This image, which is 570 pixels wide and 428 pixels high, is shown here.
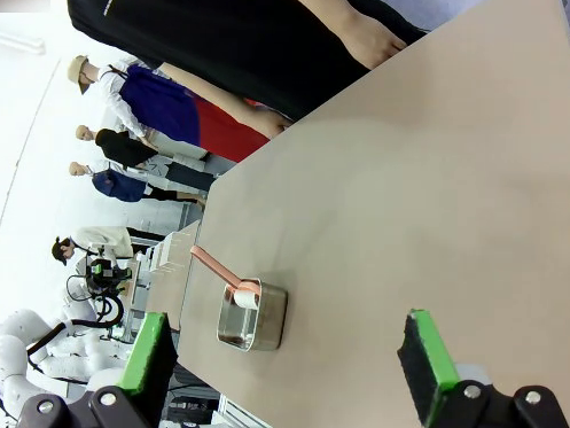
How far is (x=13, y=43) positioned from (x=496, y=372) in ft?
17.12

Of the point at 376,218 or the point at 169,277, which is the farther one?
the point at 169,277

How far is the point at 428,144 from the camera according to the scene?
491 millimetres

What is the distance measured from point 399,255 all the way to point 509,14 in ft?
1.08

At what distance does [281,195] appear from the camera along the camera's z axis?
2.762 ft

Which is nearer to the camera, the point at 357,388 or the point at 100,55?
the point at 357,388

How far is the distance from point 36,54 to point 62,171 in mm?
1490

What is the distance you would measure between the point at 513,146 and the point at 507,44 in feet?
0.44

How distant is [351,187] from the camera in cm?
62.1

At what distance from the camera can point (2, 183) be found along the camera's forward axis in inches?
149.41

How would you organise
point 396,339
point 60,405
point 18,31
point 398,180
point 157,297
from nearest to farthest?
1. point 60,405
2. point 396,339
3. point 398,180
4. point 157,297
5. point 18,31

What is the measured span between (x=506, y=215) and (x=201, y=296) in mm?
927

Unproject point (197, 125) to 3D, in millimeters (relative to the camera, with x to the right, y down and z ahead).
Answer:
(-538, -543, 2481)

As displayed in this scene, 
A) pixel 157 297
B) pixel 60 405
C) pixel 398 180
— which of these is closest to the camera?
pixel 60 405

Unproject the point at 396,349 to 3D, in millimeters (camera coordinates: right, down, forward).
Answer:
(126, 154, 445)

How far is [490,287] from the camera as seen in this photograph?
0.36m

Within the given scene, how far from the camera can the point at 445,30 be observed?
0.51 meters

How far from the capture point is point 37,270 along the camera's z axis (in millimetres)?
3933

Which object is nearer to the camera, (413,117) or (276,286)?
(413,117)

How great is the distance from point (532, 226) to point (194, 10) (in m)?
0.61

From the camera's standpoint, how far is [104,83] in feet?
7.37

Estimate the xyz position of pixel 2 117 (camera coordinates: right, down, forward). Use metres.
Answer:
(-3.177, -1.082, 3.826)

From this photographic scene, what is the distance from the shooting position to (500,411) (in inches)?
3.43
